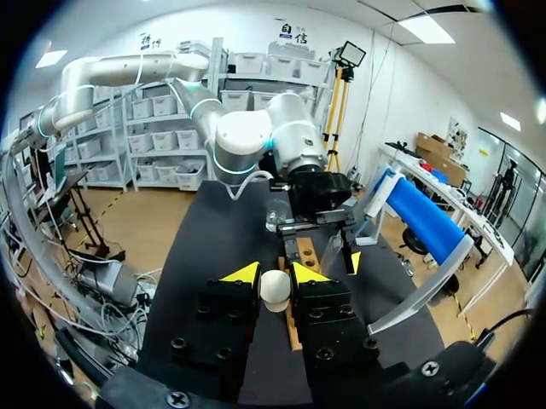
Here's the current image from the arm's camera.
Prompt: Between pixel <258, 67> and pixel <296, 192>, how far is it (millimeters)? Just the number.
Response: 1701

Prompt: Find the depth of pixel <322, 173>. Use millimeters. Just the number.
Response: 236

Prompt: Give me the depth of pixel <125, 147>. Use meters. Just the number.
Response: 1.605

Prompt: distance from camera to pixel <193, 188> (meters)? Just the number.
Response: 1.862

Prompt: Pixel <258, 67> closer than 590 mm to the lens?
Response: no

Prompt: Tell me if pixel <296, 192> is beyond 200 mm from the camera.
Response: yes

